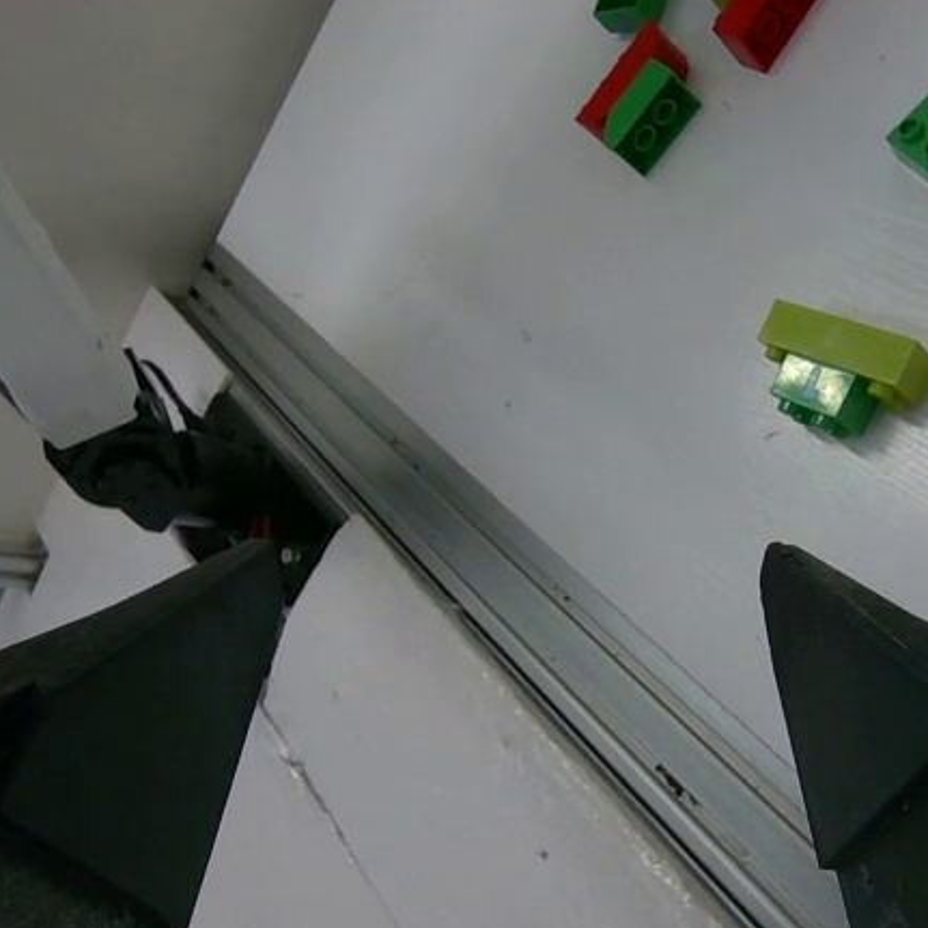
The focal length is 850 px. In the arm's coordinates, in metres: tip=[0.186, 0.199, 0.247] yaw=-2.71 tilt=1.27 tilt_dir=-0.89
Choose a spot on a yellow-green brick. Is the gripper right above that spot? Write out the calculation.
Yellow-green brick: pixel (883, 356)
Spot straight below the gripper: (911, 648)
Error right in the picture ≈ 0.012 m (as if seen from straight overhead; perspective puts the point's pixel left of the landing spot)
Error up in the picture ≈ 0.106 m
Picture right, in the arm's axes = (cos(yaw), sin(yaw)) = (cos(-2.71), sin(-2.71)) = (-0.908, -0.418)
Picture up, in the arm's axes = (-sin(yaw), cos(yaw)) = (0.418, -0.908)
Move = error right × picture right + error up × picture up = 0.012 × (-0.908, -0.418) + 0.106 × (0.418, -0.908) = (0.033, -0.101) m
Goal = tip + move = (0.186, 0.199) + (0.033, -0.101) = (0.219, 0.098) m
Distance to move = √(0.033² + (-0.101)²) = 0.106 m
Lined up (within 0.02 m)? 0.106 ≥ 0.02, so no
